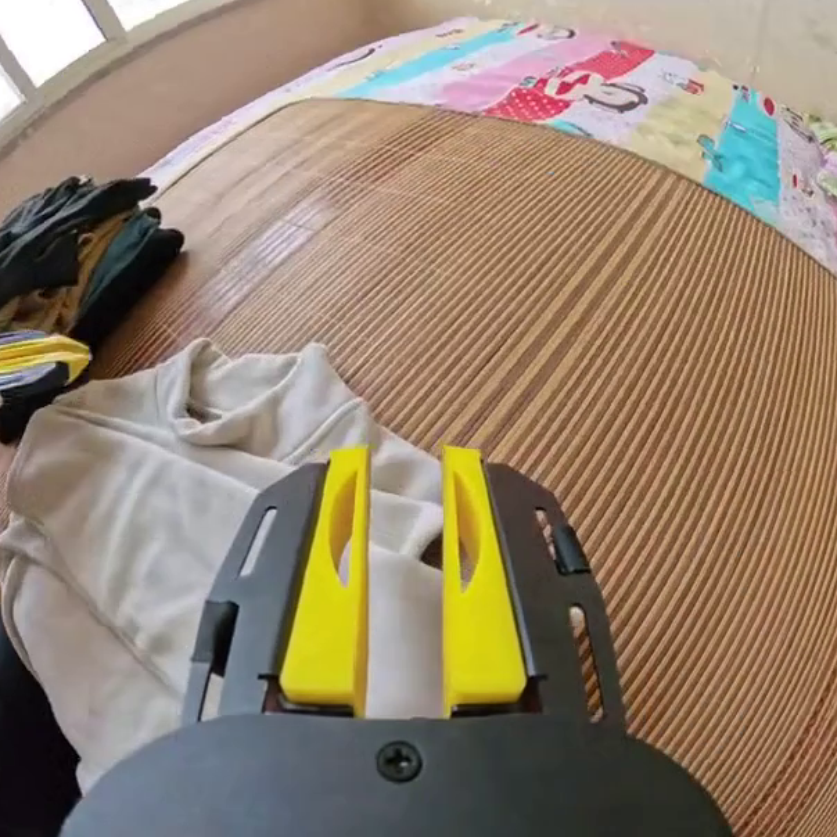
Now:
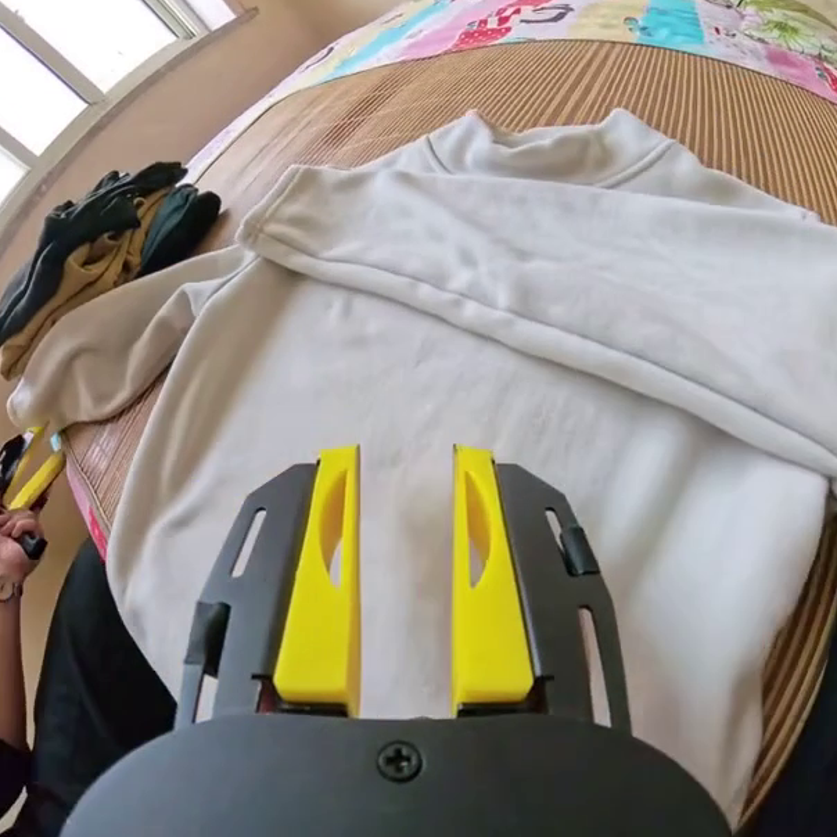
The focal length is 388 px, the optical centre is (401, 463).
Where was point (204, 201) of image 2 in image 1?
[163, 240]
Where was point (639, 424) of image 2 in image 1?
hidden
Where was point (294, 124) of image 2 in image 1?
[292, 150]
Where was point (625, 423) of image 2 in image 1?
hidden
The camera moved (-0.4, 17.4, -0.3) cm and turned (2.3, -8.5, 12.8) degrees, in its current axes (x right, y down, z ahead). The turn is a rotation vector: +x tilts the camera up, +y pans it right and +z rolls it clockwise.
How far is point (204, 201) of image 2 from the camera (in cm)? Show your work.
In image 1: (163, 240)
Lens distortion: too large to triangulate
Estimated depth ≈ 42.2 cm
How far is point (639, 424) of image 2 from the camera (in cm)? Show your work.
In image 1: hidden, so can't triangulate
Estimated depth ≈ 14.4 cm
